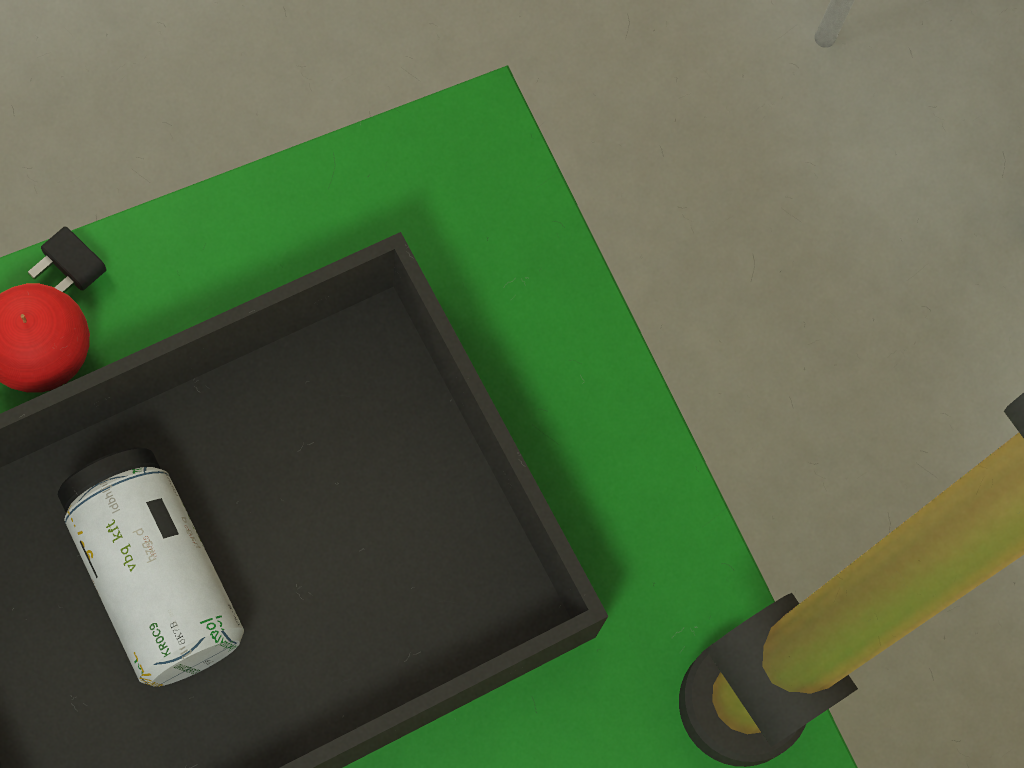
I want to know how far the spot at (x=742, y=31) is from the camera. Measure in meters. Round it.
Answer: 2.5 metres.
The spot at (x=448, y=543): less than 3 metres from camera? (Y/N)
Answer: Y.
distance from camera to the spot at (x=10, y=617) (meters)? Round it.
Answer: 1.3 metres.
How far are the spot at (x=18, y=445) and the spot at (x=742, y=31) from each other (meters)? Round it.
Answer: 1.5 metres.
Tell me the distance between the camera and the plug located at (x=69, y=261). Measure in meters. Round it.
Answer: 1.4 metres.
